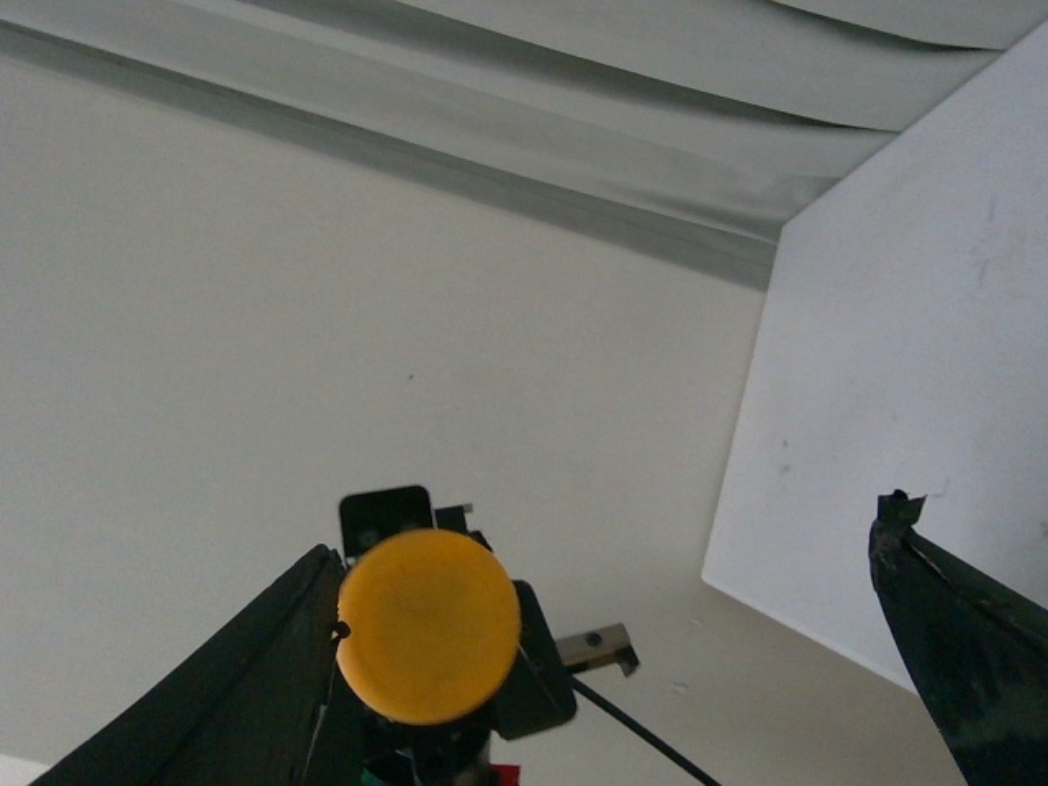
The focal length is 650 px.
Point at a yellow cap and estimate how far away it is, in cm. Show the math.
Location: (428, 601)
Edge pixels: (429, 529), (429, 724)
Apparent size = 724 − 529 = 195 px
Actual size ≈ 3.6 cm
Distance from the camera = focal length × actual size / apparent size = 650 × 3.6 / 195 = 12.0 cm
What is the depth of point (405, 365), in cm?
83.0
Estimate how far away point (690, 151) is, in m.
0.714
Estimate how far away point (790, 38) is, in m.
0.502
